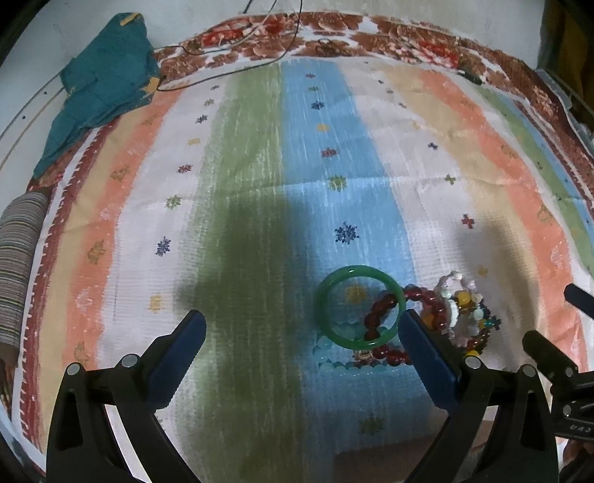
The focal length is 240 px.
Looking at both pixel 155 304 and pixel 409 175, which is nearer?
pixel 155 304

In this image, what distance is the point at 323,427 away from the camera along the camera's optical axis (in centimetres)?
14.0

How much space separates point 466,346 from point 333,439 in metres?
0.140

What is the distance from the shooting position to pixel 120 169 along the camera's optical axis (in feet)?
0.966

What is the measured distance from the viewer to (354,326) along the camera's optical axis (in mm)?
180

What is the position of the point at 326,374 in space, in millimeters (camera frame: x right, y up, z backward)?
(22, -103, -162)

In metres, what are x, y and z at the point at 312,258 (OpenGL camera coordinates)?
(0.014, -0.015, -0.211)

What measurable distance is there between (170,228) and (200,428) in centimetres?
20.1

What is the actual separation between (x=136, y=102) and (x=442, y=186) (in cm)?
66.0

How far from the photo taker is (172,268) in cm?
20.9

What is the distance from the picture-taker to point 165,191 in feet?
0.846

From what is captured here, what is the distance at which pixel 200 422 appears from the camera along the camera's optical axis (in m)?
0.140

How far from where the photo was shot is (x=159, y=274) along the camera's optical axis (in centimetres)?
20.6

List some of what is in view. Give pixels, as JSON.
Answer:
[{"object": "teal cloth", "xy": [103, 82]}, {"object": "pale blue bead strand", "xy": [327, 344]}, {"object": "dark red bead bracelet", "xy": [379, 320]}]

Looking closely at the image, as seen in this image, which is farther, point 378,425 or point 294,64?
point 294,64

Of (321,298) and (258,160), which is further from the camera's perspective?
(258,160)

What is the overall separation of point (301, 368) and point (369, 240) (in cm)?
12.9

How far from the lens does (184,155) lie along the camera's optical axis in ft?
0.947
